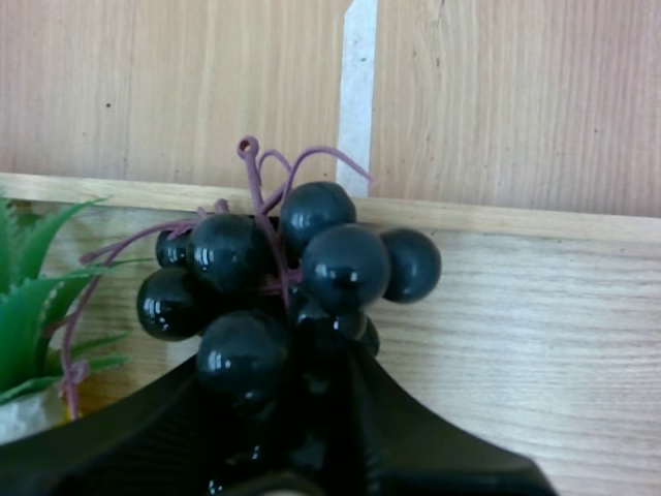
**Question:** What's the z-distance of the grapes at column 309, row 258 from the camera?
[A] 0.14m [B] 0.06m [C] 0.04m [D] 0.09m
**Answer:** D

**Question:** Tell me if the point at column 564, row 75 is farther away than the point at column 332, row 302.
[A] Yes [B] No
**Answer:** A

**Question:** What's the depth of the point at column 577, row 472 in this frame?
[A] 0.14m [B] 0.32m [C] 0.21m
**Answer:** A

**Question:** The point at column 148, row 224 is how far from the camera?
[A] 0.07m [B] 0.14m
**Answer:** B

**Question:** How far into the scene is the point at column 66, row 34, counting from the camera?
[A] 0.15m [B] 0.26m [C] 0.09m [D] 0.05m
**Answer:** A

